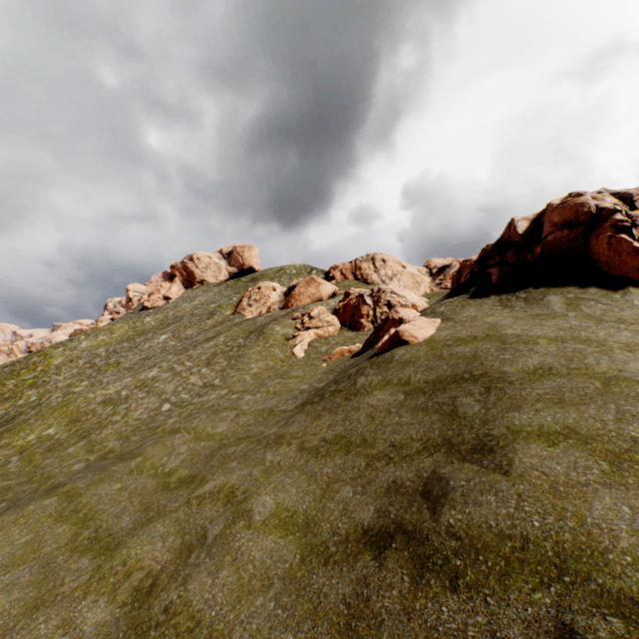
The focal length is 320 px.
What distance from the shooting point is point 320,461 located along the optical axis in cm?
1142

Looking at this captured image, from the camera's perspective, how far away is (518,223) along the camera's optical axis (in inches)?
842

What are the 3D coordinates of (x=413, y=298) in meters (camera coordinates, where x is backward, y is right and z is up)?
(-39.84, 11.77, 2.68)

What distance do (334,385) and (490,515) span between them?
11108mm

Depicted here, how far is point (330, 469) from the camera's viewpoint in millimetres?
10789

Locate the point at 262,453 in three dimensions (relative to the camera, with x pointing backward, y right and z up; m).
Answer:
(-13.31, -2.39, -5.60)

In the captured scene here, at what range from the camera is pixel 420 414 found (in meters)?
11.3

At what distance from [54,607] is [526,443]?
43.6 feet

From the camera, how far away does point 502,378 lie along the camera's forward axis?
1084cm

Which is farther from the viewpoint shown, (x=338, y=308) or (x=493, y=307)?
(x=338, y=308)

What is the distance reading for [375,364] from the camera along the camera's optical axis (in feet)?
53.9

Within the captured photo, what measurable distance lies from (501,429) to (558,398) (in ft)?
6.07

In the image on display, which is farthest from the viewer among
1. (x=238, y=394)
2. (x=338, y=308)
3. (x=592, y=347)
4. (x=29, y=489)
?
(x=338, y=308)

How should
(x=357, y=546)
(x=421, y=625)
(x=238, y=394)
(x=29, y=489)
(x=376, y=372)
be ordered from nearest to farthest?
(x=421, y=625) < (x=357, y=546) < (x=376, y=372) < (x=29, y=489) < (x=238, y=394)

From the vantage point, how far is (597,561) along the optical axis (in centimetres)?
491

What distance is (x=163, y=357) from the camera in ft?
142

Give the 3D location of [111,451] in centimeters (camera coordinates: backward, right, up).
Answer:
(-2058, -1341, -852)

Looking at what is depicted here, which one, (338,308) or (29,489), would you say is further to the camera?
(338,308)

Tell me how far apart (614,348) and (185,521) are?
15.8 meters

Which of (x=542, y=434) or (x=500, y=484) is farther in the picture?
(x=542, y=434)

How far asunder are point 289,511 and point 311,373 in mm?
16747

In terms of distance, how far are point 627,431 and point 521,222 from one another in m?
18.2

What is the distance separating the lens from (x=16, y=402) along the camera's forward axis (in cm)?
4322
